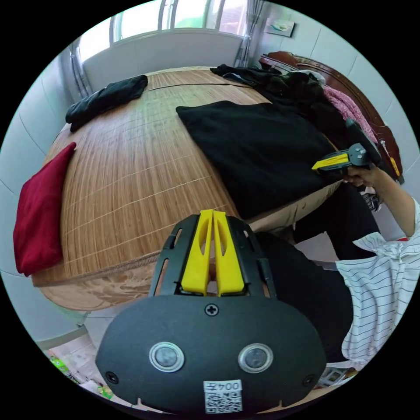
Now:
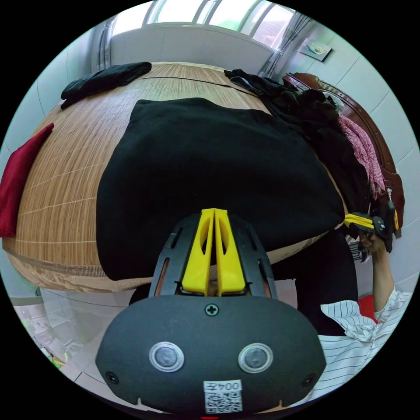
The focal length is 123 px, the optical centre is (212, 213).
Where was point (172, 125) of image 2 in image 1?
[228, 125]
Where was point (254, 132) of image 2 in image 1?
[273, 122]
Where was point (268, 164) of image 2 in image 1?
[291, 142]
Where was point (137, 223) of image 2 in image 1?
[248, 184]
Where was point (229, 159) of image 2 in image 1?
[272, 142]
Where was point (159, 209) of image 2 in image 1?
[255, 175]
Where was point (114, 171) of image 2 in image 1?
[214, 157]
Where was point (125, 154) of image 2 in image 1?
[213, 145]
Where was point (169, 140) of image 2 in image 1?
[236, 134]
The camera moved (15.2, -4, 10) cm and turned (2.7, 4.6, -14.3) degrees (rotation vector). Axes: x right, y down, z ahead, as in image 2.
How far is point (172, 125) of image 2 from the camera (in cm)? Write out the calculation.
In image 1: (228, 125)
Lens distortion: too large to triangulate
Depth ≈ 19.2 cm
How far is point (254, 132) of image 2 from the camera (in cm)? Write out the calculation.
In image 1: (273, 122)
Lens distortion: too large to triangulate
Depth ≈ 26.3 cm
